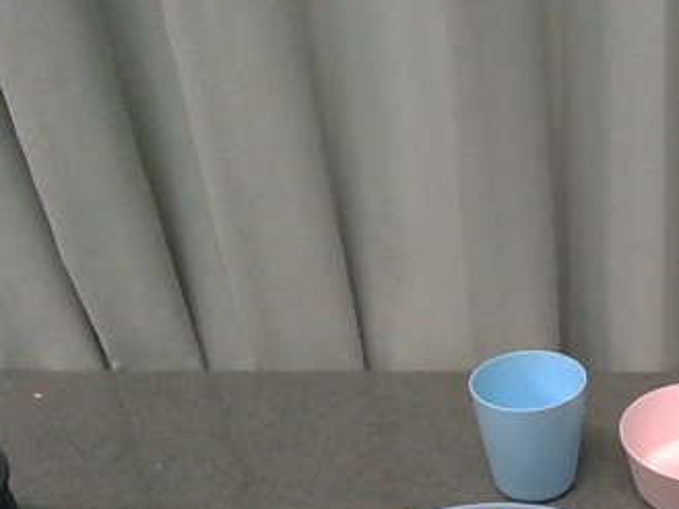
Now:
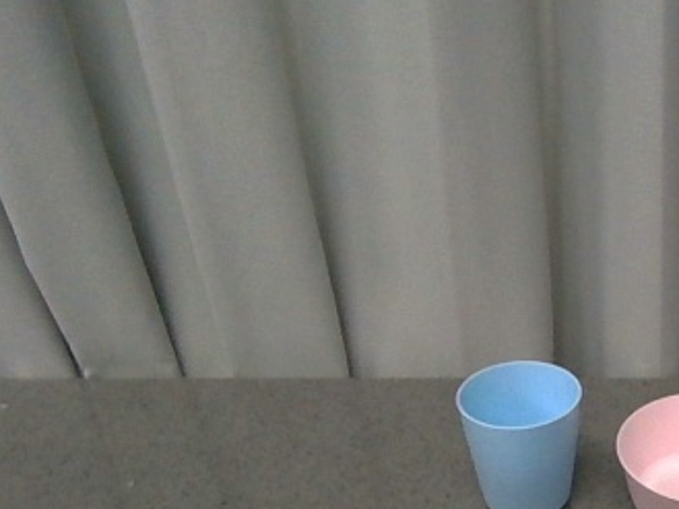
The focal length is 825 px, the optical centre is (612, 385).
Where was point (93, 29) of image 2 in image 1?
[130, 39]
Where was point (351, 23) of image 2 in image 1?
[372, 33]
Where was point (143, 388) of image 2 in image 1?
[168, 379]
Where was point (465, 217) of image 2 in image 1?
[477, 216]
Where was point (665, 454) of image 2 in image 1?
[666, 440]
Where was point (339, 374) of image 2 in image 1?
[355, 366]
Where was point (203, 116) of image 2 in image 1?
[231, 120]
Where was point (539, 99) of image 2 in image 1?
[548, 105]
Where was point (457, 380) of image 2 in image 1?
[467, 372]
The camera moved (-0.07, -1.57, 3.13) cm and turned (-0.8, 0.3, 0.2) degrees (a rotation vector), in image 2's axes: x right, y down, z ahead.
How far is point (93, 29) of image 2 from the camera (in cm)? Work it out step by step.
In image 1: (130, 39)
Lens distortion: small
Corrected for the turn = (130, 39) rotated by (0.8, -0.3, -0.2) degrees = (120, 26)
Shift in x = 120 - 93 = 27 px
Pixels from centre = 120 - 612 = -492 px
Depth = (focal length · move right - pixels from centre · move ahead) / shift = (825 · (-0.07) - (-492) · 3.13) / 27 = (-57.75 - (-1539.96)) / 27 = 1482.21 / 27 = 54.9 cm
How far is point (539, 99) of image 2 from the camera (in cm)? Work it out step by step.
In image 1: (548, 105)
Lens distortion: small
Corrected for the turn = (548, 105) rotated by (0.8, -0.3, -0.2) degrees = (542, 92)
Shift in y = 92 - 99 = -7 px, too small to triangulate
Depth by eye ≈ 58.8 cm
